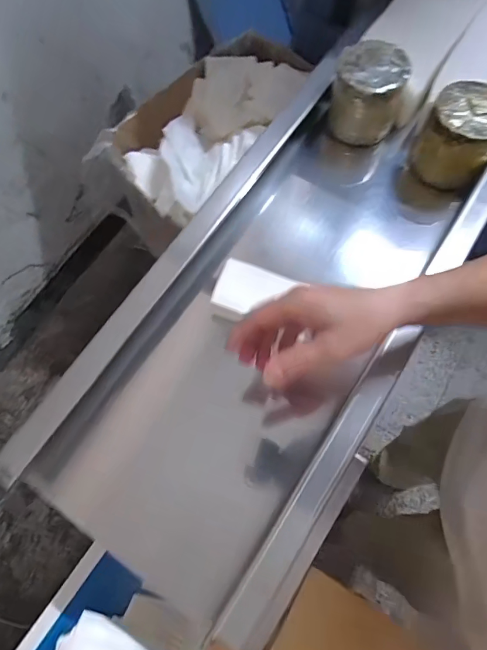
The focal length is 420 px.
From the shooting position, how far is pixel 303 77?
845 mm

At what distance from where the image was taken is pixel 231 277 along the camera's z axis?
0.50 m

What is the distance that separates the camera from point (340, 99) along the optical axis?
54.6cm

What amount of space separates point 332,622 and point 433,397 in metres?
0.90

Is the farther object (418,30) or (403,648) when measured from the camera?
(418,30)

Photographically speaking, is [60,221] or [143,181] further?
[60,221]

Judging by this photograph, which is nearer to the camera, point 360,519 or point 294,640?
point 294,640

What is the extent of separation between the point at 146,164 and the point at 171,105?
0.14 m

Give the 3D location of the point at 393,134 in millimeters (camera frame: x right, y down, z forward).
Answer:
(209, -266, 589)

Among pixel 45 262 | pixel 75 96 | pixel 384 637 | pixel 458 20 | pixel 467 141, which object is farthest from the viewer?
pixel 45 262

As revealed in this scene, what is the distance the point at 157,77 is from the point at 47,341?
3.291 ft

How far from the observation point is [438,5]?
60.7 centimetres

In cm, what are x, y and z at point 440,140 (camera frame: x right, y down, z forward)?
(24.3, -22.7, 52.0)

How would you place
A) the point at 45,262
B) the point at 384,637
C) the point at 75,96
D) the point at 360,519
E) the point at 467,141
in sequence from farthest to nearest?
the point at 45,262
the point at 75,96
the point at 360,519
the point at 384,637
the point at 467,141

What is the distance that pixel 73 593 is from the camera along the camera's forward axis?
23.61 inches

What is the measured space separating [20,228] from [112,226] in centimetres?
29.9

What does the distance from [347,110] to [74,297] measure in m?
1.16

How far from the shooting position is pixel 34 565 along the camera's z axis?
1.21 m

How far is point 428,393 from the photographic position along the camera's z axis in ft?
4.29

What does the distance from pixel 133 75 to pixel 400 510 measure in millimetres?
1625

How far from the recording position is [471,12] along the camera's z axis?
0.64 meters

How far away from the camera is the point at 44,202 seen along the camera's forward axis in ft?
4.23

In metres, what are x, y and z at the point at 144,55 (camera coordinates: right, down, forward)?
(-0.333, -0.908, 1.423)
